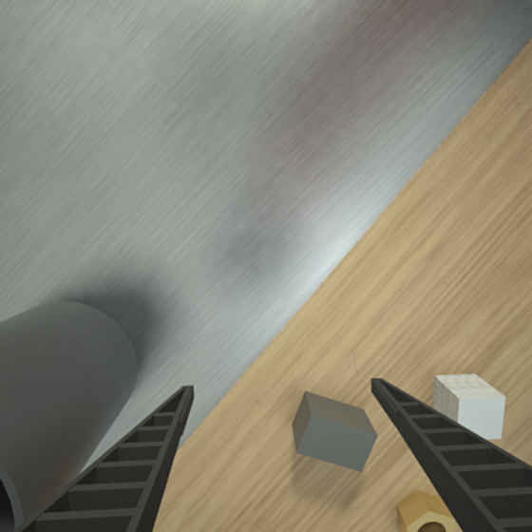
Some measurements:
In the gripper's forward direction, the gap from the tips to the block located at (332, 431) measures 65 millimeters.
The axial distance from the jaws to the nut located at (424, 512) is 76 millimeters.
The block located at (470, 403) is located 141 millimeters from the end effector's fingertips.
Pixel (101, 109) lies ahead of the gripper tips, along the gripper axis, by 92 millimeters.
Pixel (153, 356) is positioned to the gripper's left.
